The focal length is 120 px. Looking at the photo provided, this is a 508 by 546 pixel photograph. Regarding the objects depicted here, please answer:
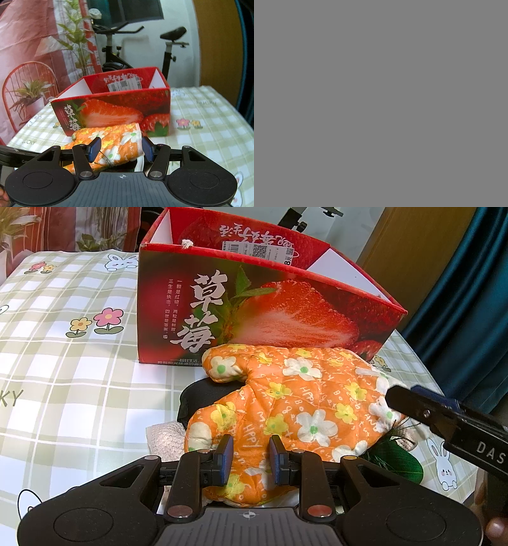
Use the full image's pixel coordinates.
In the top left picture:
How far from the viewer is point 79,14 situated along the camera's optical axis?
29.23 inches

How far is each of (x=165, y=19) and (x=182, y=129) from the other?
123.1 centimetres

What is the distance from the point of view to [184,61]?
41.79 inches

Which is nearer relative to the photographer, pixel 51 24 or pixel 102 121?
pixel 102 121

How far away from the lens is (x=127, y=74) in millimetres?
440

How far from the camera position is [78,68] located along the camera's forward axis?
889mm

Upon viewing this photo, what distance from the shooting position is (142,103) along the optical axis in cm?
24.3

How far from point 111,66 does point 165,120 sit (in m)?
1.053

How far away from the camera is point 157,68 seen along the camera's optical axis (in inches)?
15.37

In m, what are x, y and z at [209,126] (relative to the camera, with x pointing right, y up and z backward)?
(0.248, -0.042, -0.267)

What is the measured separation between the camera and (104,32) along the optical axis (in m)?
0.828

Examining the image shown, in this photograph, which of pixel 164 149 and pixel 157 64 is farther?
pixel 157 64

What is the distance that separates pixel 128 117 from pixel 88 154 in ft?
0.609

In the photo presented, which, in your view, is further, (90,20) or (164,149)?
(90,20)

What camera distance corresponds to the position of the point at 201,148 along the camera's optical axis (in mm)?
218

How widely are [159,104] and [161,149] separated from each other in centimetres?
16.5

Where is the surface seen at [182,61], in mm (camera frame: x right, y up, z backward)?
(655, 537, -1068)
